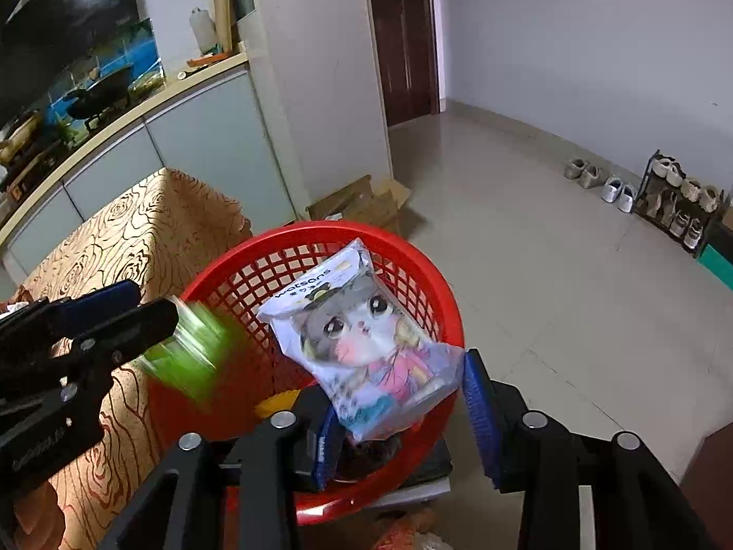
Between the crinkled white plastic packet at x=338, y=321 and the red basket at x=236, y=284, which is nearer the lens?
=> The crinkled white plastic packet.
Could you tell me whether the crinkled white plastic packet at x=338, y=321 would fit into a gap 7.1 cm wide? Answer yes or no.
=> Yes.
In three-dimensional space, how far apart are the crinkled white plastic packet at x=338, y=321 and the red basket at x=236, y=284 (centimetres)?
=> It comes to 17.9 cm.
